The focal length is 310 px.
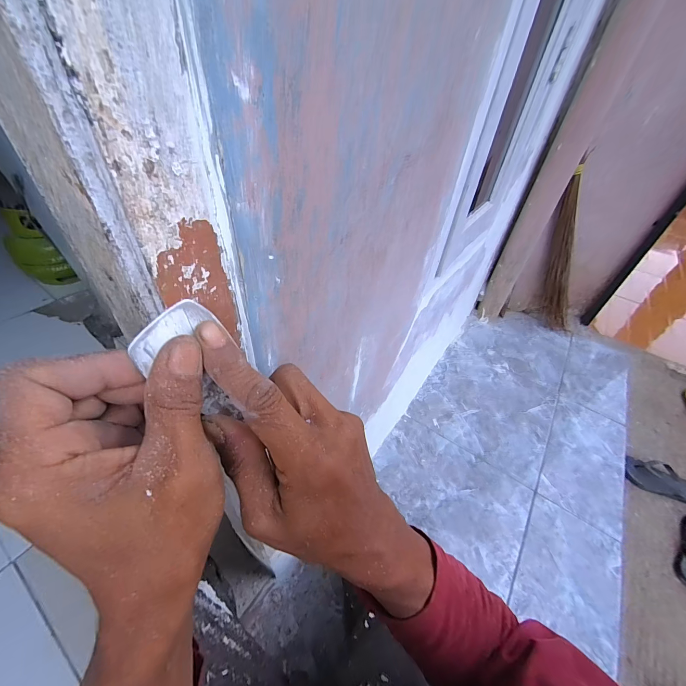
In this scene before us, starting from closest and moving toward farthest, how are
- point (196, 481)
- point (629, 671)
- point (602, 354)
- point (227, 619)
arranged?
point (196, 481), point (227, 619), point (629, 671), point (602, 354)

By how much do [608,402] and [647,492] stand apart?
281mm

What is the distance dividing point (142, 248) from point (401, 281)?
1.153 feet

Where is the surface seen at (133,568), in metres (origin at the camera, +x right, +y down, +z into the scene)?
(-0.087, 0.093, 0.130)

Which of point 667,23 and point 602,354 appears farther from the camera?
point 602,354

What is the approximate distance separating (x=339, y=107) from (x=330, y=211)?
6.2cm

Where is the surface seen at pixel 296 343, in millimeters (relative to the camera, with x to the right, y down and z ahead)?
(-40, 0, 273)

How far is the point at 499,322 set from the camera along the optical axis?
1.339m

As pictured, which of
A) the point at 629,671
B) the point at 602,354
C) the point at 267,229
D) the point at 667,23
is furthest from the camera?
the point at 602,354

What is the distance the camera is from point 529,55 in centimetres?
54.4

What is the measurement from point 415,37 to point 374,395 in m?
0.492

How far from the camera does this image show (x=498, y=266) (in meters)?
1.178

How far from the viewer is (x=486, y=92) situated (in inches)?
15.25

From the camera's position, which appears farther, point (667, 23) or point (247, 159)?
point (667, 23)

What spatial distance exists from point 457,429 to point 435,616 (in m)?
0.751

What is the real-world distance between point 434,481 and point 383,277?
662 millimetres

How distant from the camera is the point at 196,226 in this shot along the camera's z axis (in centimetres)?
15.1

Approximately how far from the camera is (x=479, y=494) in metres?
0.811

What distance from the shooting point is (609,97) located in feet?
2.649

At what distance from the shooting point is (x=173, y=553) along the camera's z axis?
0.451 feet

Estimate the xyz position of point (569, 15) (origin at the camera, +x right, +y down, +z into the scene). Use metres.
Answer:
(0.382, -0.551, 0.529)

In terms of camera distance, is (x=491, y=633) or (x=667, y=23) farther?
(x=667, y=23)

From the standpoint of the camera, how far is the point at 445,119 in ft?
1.062
